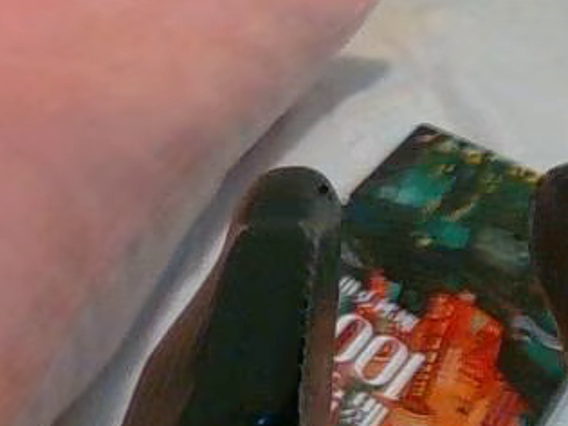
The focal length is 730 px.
What is the true 3D distance from the spot at pixel (20, 174) to the spot at pixel (531, 325)? Report lengths in inches. Roughly is fine.
9 inches

Would you say the spot at pixel (258, 53) is behind the spot at pixel (20, 174), depth-wise, from the camera's view?
yes

What distance is the spot at pixel (76, 33) from the camera at? Report lengths in inches. Roughly is fine.
13 inches

What distance is the spot at pixel (253, 138) from the camera at? Report lengths in inches. Roughly is fine.
15 inches

Estimate the distance that separates the spot at pixel (321, 127) and the spot at pixel (76, 33). Report lengths in inches. Roughly is fine.
6 inches

Given the spot at pixel (321, 127) and the spot at pixel (4, 18), return the one closer to the camera.
the spot at pixel (4, 18)

